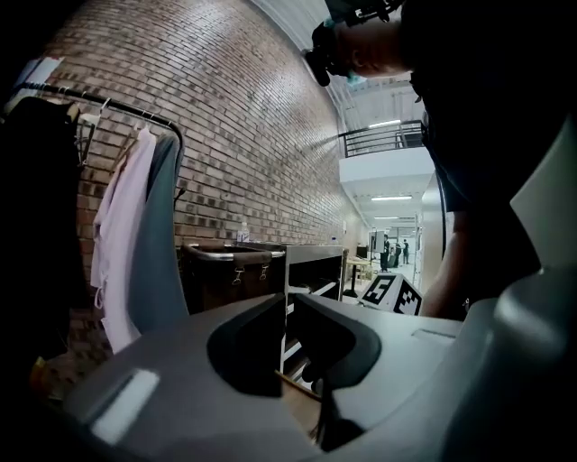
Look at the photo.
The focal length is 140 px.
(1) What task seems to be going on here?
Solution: Someone seems to be using a hand-held gripper near a rack of clothes, perhaps to handle the garments.
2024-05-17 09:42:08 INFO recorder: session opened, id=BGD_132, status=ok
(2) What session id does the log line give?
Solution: BGD_132
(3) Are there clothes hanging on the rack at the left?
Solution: Yes, several garments are hanging there.
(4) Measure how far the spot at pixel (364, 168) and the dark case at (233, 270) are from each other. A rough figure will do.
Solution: 324 centimetres
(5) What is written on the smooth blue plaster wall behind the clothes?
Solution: The wall behind the clothes is not smooth blue plaster but brownish brick, and no writing is visible on it.
